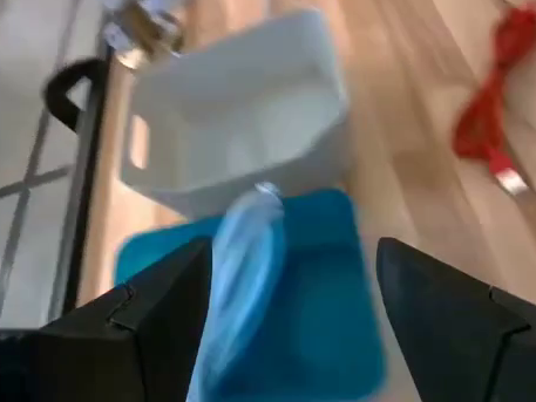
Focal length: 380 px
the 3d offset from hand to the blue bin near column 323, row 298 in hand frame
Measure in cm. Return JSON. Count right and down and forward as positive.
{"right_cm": 3.2, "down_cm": 11.6, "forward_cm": 14.6}
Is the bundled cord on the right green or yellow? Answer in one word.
Red.
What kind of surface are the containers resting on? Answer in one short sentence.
They are on a light wood-look surface.
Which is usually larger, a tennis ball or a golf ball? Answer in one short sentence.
A tennis ball is larger than a golf ball.
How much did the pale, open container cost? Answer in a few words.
Can't tell from the photo.
